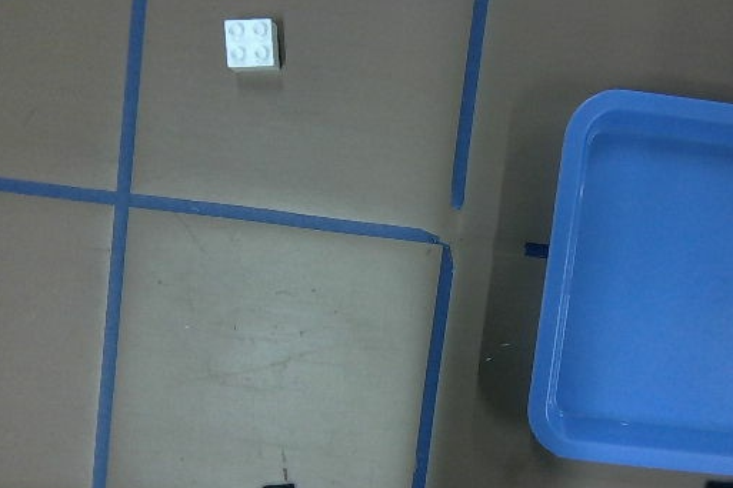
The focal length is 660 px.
If the blue tray located at (x=723, y=331) were knocked straight sideways toward the farther of the photo's left and right edges, which edge would it head for, right or left?
A) right
B) left
-> B
If this photo were cut into a left photo and a right photo, which one, right or left, would the blue tray located at (x=723, y=331) mostly be missing from?
A) left
B) right
-> A
